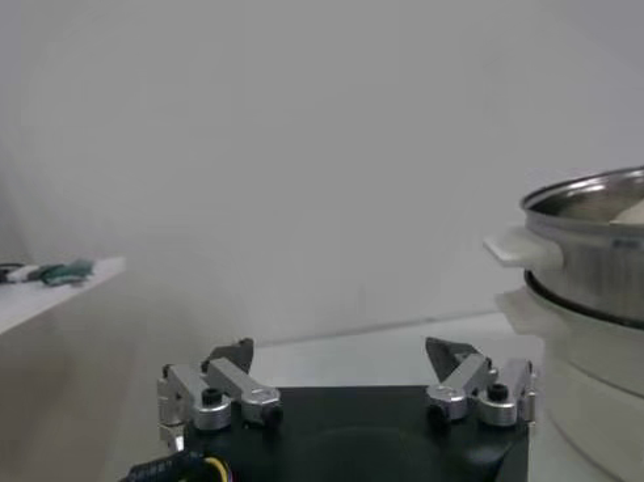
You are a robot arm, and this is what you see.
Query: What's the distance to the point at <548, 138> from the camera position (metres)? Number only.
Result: 0.64
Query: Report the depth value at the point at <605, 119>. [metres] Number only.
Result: 0.63
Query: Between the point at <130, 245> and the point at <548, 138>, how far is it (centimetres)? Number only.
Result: 68
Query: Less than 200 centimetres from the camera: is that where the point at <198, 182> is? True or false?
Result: True.
